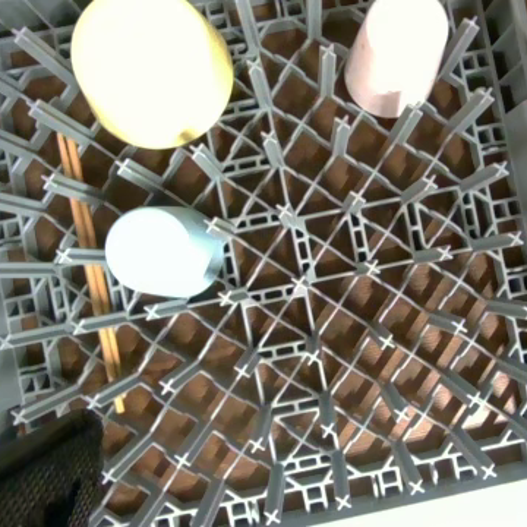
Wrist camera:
### how far sideways is the pink cup near (395, 56) from the tool tip
[mm] Answer in a sentence.
The lateral move that lines the hand up with the pink cup near (395, 56) is 48 mm right.

### Estimate how much forward motion is left before the fingertips come level with the pink cup near (395, 56). [mm] Answer in a sentence.
The pink cup near (395, 56) lies ahead of the gripper tips, along the gripper axis, by 290 mm.

